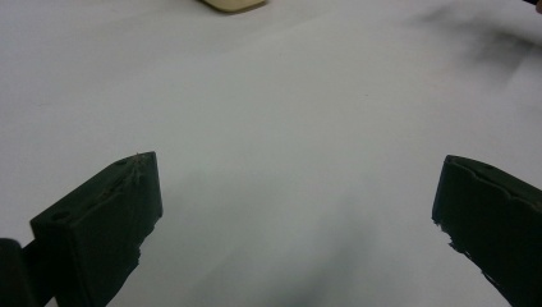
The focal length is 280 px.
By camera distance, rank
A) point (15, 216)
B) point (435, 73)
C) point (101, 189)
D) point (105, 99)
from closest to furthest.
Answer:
point (101, 189) → point (15, 216) → point (105, 99) → point (435, 73)

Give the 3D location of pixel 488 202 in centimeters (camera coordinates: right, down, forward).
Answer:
(5.4, 1.2, 6.8)

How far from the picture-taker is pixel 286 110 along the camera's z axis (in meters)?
0.20

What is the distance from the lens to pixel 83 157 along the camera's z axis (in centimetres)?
15.2

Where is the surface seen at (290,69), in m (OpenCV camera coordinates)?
(0.017, -0.071, 0.234)

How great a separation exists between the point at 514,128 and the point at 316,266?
0.721 ft

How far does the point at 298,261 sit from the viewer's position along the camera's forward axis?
135 millimetres

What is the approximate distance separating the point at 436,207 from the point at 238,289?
0.09 m

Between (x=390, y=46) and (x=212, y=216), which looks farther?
(x=390, y=46)

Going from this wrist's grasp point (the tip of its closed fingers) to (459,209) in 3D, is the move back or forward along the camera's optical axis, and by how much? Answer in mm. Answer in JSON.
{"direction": "back", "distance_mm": 37}

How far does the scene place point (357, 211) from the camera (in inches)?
6.21

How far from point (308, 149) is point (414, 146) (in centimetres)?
8.1

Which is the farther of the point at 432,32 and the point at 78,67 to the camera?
the point at 432,32

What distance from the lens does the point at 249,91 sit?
20.9 centimetres

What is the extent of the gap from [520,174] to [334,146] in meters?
0.14

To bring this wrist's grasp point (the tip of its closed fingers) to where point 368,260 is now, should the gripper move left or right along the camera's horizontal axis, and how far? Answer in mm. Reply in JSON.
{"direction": "right", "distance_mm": 40}

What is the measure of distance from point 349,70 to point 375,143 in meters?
0.09

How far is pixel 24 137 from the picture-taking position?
0.15 m

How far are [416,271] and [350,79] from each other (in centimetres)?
15.8

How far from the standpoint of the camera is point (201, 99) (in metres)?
0.20

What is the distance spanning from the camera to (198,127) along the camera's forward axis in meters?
0.18

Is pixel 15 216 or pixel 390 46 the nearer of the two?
pixel 15 216

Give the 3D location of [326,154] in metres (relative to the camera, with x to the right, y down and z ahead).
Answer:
(0.036, 0.000, 0.181)

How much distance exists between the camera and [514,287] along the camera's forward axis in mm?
63

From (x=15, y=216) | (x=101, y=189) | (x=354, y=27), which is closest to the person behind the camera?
(x=101, y=189)

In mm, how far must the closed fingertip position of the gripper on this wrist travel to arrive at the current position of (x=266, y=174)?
52

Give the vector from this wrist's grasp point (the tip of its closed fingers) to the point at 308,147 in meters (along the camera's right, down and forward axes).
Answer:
(0.015, -0.011, 0.069)
